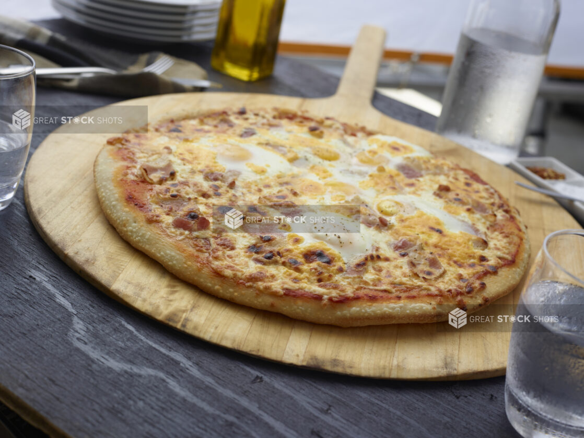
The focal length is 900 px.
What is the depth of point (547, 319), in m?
0.511
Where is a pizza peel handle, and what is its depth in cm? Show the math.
Pixel: (362, 68)
Opposite edges: (350, 105), (375, 25)
Size in the image = √((375 − 350)² + (105 − 25)²) = 84 px
Real size ≈ 9.2 cm
Distance = focal length × real size ÷ size in the image = 900 × 9.2 ÷ 84 = 98.6 cm
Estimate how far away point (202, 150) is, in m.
0.725
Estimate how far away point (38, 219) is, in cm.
63.4
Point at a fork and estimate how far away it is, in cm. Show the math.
Pixel: (93, 71)
Opposite edges: (2, 69), (173, 64)
Size in the image = √((173 − 2)² + (69 − 64)²) = 171 px
Real size ≈ 16.4 cm
Distance = focal length × real size ÷ size in the image = 900 × 16.4 ÷ 171 = 86.3 cm
